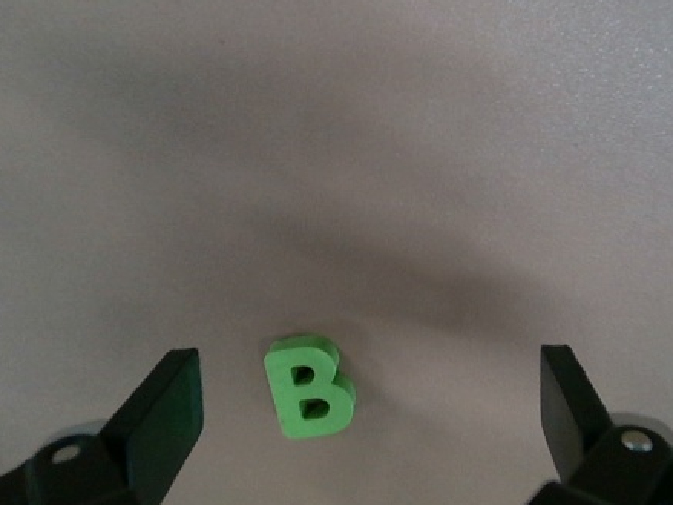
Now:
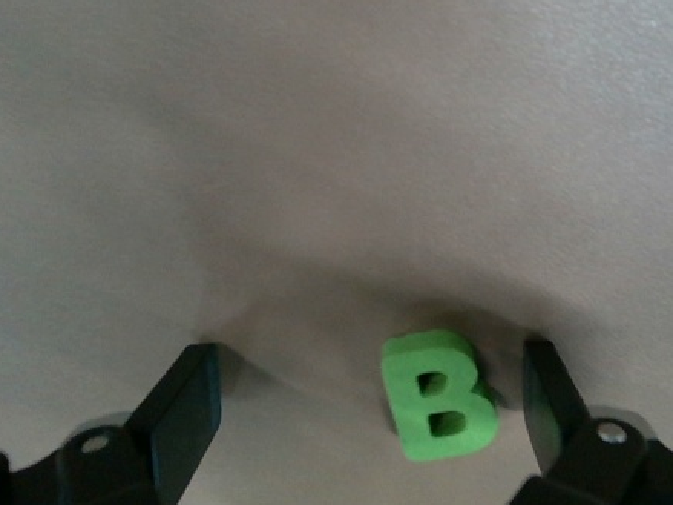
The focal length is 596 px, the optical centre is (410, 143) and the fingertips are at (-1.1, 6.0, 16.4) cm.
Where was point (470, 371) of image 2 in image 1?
[330, 367]
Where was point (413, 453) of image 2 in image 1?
[289, 432]
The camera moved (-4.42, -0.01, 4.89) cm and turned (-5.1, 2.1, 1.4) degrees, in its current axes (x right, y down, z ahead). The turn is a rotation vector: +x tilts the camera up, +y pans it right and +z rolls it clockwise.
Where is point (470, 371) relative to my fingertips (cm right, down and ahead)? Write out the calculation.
Match in image 1: (330, 367)
Lens distortion: small
With the camera's turn undone = (330, 367) rotated by (5.1, -2.1, -1.4) degrees = (315, 311)
Shift in x = 315 − 470 = -155 px
Pixels from centre = 315 − 410 = -95 px
Depth = (focal length × move right − pixels from centre × move ahead) / shift = (596 × (-4.42) − (-95) × 4.89) / (-155) = (-2634.32 − (-464.55)) / (-155) = -2169.77 / (-155) = 14.0 cm
Right of the camera = (x − centre x) × depth / focal length = (470 − 410) × 14.0 / 596 = 1.4 cm
Down from the camera = (y − centre y) × depth / focal length = (371 − 143) × 14.0 / 596 = 5.4 cm
Offset = (right, down, depth) − fingertips = (1.4, 5.4, 14.0) − (-1.1, 6.0, 16.4) = (2.5, -0.6, -2.4) cm
If I closed now, would that point be between the fingertips? maybe
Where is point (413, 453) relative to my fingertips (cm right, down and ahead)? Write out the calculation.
Match in image 1: (289, 432)
Lens distortion: small
With the camera's turn undone = (289, 432) rotated by (5.1, -2.1, -1.4) degrees = (277, 374)
Shift in x = 277 − 413 = -136 px
Pixels from centre = 277 − 410 = -133 px
Depth = (focal length × move right − pixels from centre × move ahead) / shift = (596 × (-4.42) − (-133) × 4.89) / (-136) = (-2634.32 − (-650.37)) / (-136) = -1983.95 / (-136) = 14.6 cm
Right of the camera = (x − centre x) × depth / focal length = (413 − 410) × 14.6 / 596 = 0.1 cm
Down from the camera = (y − centre y) × depth / focal length = (453 − 143) × 14.6 / 596 = 7.6 cm
Offset = (right, down, depth) − fingertips = (0.1, 7.6, 14.6) − (-1.1, 6.0, 16.4) = (1.2, 1.6, -1.8) cm
If I closed now, would that point be between the fingertips? maybe
